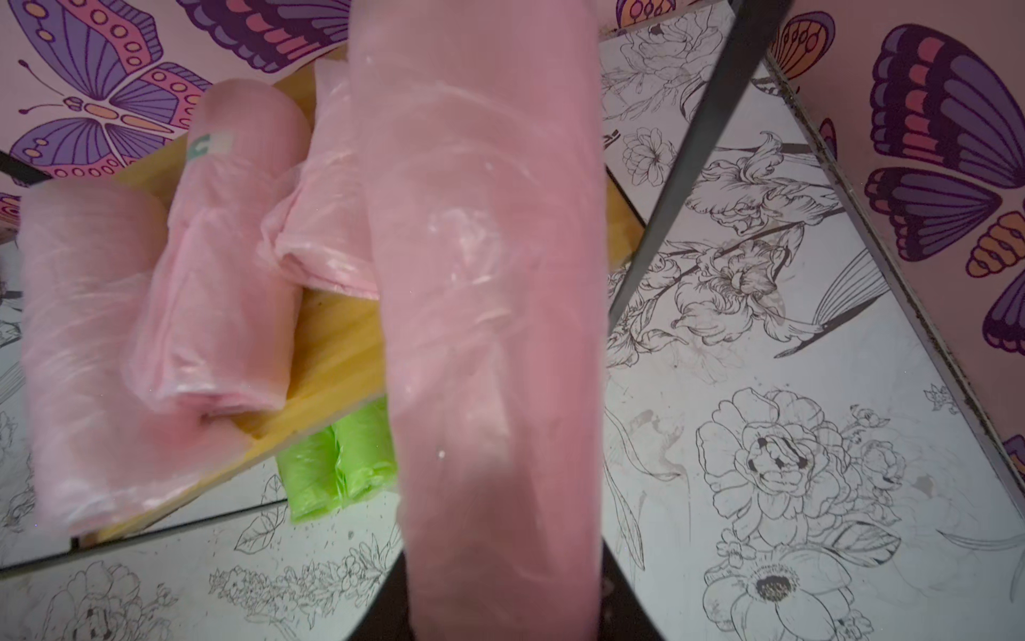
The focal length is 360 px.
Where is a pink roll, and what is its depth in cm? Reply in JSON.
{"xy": [211, 341], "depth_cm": 12.3}
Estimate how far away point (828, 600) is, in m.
0.252
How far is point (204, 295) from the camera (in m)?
0.124
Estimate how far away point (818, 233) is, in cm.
31.9
